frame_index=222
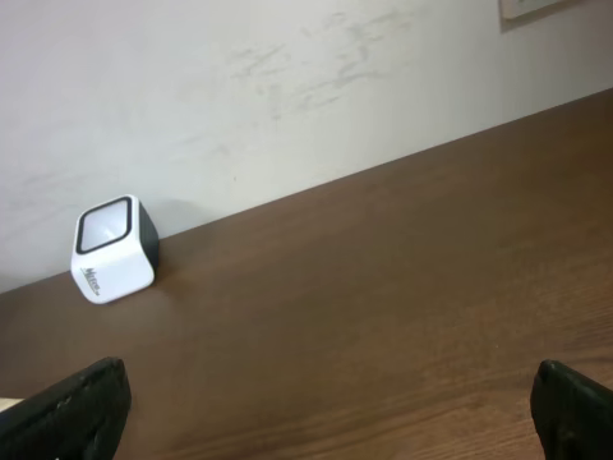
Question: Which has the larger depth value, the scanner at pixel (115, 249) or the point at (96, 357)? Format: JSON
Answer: {"estimate": "scanner at pixel (115, 249)"}

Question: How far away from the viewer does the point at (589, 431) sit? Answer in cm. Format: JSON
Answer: {"estimate_cm": 7.2}

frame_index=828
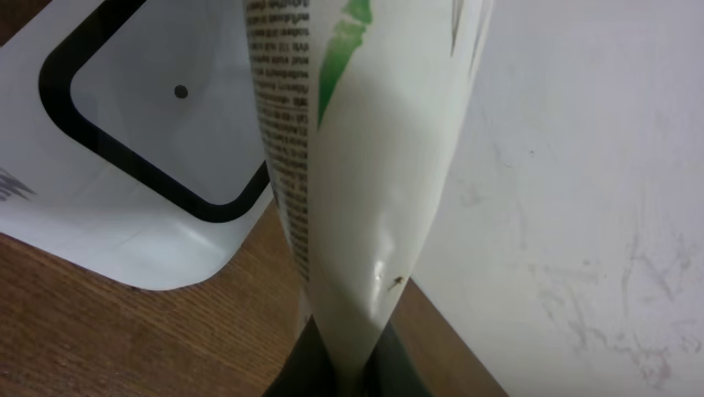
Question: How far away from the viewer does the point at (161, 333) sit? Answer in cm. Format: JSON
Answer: {"estimate_cm": 17.4}

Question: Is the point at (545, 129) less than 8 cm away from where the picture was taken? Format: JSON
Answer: {"estimate": false}

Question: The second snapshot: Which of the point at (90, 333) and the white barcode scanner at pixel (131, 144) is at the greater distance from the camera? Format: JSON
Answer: {"estimate": "point at (90, 333)"}

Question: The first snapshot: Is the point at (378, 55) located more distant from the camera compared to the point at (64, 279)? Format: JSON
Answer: {"estimate": false}

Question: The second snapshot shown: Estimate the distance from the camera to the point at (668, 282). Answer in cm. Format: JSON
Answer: {"estimate_cm": 24.4}

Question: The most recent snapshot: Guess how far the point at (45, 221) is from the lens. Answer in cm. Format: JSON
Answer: {"estimate_cm": 11.8}

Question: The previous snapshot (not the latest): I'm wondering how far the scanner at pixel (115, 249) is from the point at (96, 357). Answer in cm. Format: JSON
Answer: {"estimate_cm": 13.0}

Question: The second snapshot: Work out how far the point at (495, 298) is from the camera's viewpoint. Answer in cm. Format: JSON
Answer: {"estimate_cm": 34.0}

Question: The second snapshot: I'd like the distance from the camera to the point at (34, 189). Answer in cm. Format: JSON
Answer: {"estimate_cm": 10.3}

